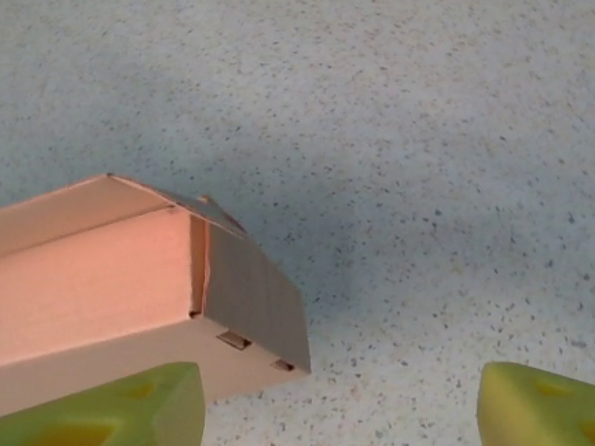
Along the camera's viewing axis, pixel (520,314) is 29.3 centimeters out.
Relative to the camera, pixel (559,61) sits at a depth of 36.4 centimeters.
Comparing how far pixel (242,69) and pixel (526,339) are from the camera, the farther is pixel (242,69).
In this image, the depth of pixel (146,408) is roughly 7.6 centimeters.
Going straight from pixel (526,339) to pixel (84,264) covers 22.7 centimeters.
